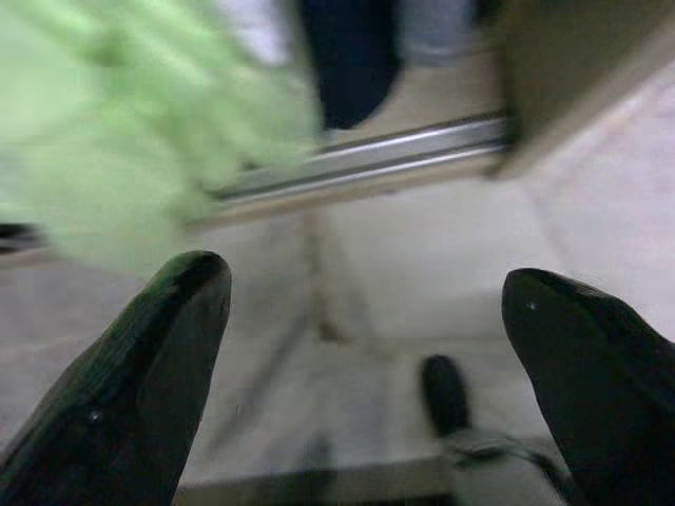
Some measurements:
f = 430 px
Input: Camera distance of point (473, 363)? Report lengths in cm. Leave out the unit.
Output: 63.7
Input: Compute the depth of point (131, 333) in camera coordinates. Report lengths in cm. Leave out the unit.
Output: 6.5
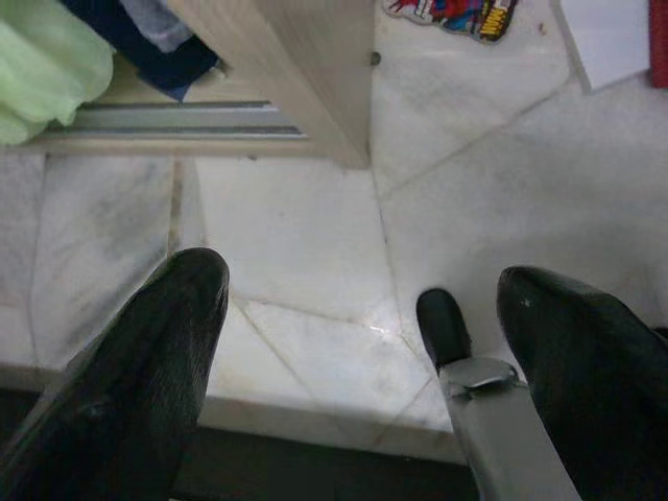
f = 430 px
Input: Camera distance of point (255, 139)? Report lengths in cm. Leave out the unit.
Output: 62.0
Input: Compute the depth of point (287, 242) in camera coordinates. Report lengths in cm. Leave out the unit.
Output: 69.7
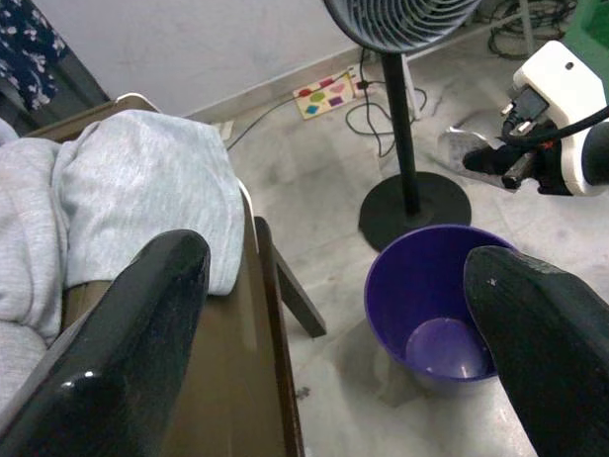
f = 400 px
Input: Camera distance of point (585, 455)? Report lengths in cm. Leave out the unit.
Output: 6.3
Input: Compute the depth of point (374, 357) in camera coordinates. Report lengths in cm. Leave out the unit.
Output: 90.0
